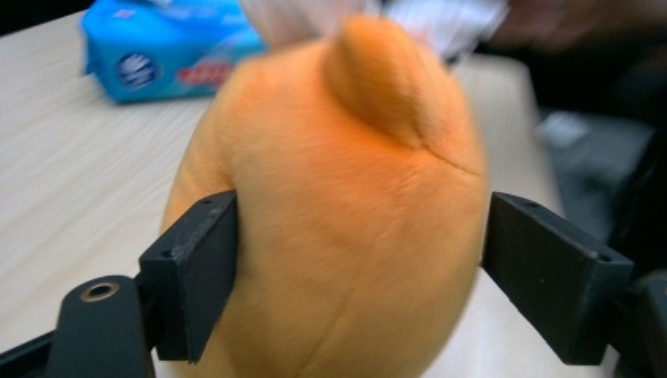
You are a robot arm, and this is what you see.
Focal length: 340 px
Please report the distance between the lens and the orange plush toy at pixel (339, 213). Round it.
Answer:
7 centimetres
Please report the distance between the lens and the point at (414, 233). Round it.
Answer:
7 centimetres
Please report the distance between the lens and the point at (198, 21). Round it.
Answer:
28 centimetres
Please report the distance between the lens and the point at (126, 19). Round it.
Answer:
27 centimetres
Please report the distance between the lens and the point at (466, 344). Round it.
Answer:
16 centimetres
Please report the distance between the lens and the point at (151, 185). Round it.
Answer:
23 centimetres
